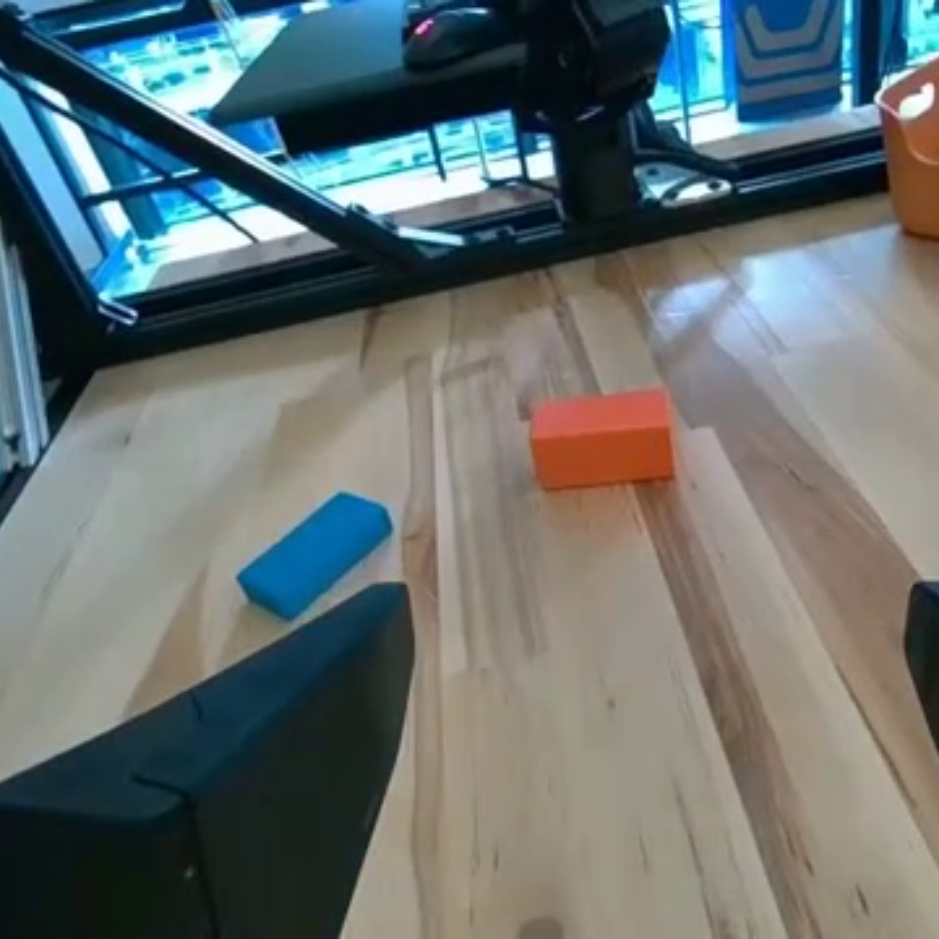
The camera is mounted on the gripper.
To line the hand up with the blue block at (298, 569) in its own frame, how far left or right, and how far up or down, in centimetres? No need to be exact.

Left 13 cm, down 10 cm.

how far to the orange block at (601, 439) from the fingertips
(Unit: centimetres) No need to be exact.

Approximately 25 cm.

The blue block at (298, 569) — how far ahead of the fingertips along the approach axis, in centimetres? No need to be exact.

Approximately 21 cm.

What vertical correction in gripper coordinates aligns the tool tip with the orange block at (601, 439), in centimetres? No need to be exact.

Down 6 cm.

